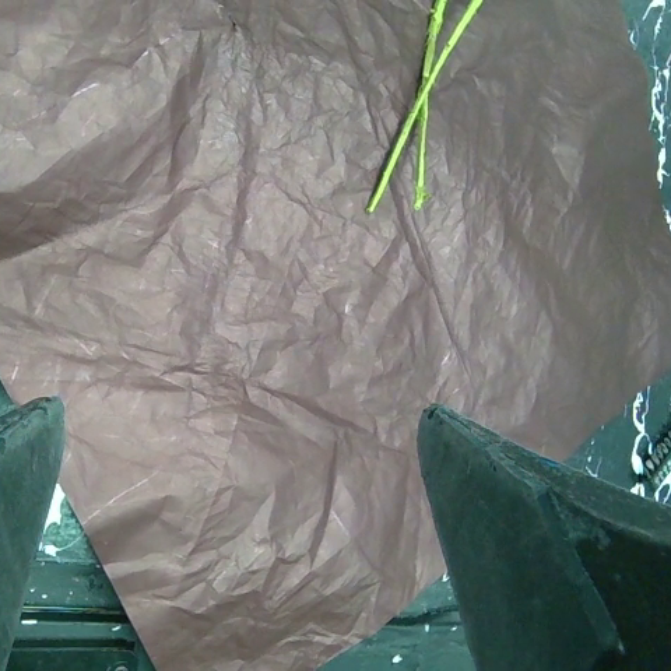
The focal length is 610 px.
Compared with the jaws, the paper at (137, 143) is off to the left.
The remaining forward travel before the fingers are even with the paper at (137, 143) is 20.2 centimetres.
